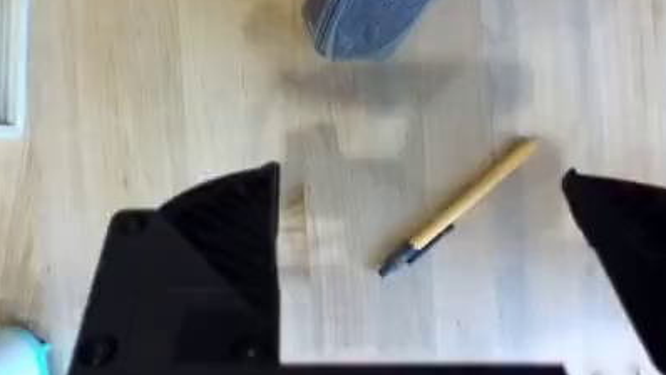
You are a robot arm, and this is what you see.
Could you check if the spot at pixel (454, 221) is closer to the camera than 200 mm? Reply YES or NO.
NO

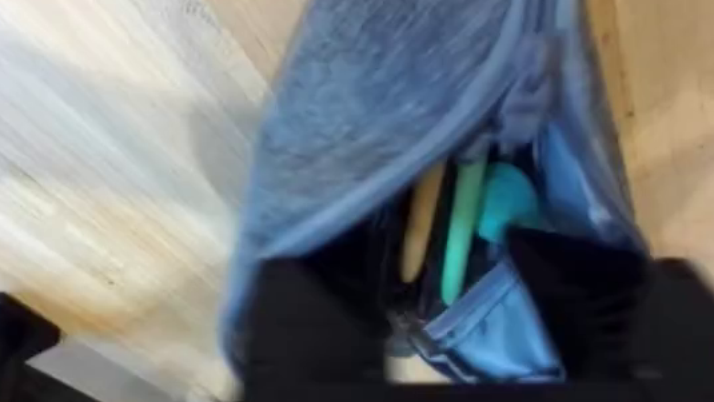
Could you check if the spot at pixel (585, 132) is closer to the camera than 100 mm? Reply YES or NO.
NO

